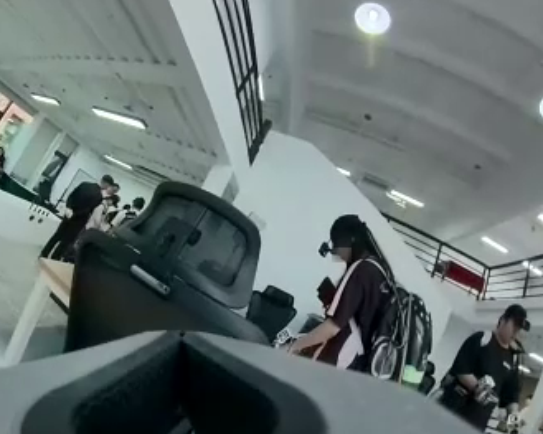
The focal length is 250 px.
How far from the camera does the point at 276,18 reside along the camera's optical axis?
3339mm

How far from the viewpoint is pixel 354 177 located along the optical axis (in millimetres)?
8415

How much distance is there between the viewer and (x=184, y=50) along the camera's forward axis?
4.943ft

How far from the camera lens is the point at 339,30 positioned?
173.37 inches

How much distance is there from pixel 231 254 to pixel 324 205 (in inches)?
141.75

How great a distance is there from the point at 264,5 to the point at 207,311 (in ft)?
12.846

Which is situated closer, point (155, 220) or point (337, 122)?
point (155, 220)

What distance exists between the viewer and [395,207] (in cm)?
820.6

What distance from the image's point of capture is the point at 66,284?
2.055 ft

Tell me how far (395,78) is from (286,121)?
2561 millimetres

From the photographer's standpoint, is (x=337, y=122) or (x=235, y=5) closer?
(x=235, y=5)

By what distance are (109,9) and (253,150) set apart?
10.181ft

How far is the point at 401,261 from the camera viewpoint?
3.688m

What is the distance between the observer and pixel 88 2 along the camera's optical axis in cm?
132.1

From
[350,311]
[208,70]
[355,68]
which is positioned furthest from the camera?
[355,68]

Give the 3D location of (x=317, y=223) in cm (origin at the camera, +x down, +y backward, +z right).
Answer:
(9.9, -387.6, 69.1)

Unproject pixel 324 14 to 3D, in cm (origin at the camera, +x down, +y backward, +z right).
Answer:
(-378.1, -413.8, 127.9)
